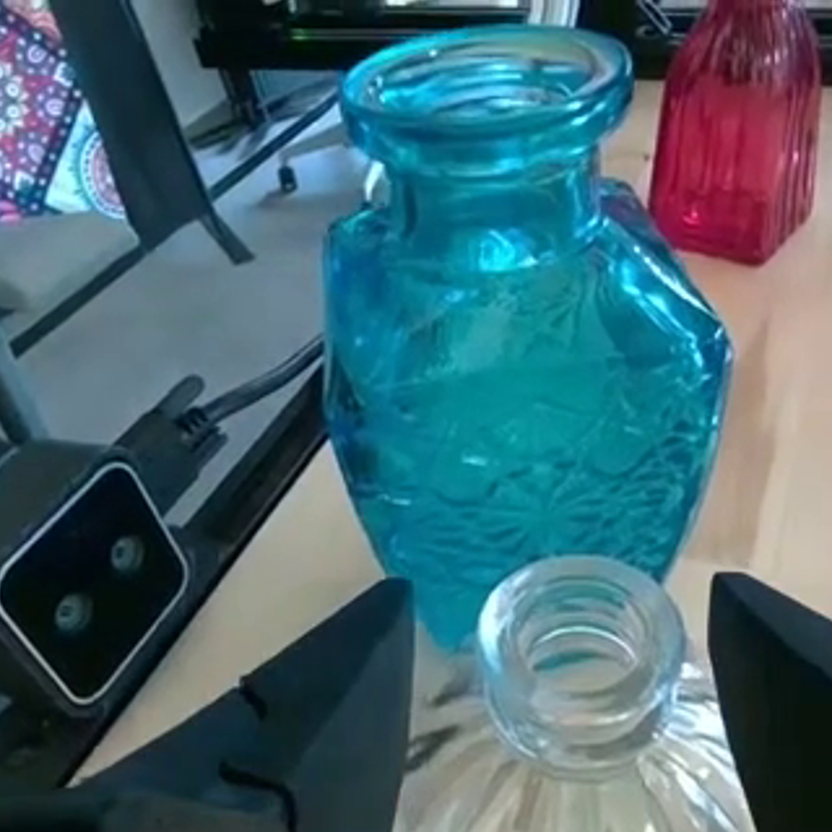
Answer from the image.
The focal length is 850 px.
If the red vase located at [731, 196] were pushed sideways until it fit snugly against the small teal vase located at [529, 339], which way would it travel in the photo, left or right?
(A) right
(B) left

(B)

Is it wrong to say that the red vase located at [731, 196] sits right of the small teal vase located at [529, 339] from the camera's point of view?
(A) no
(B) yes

(A)

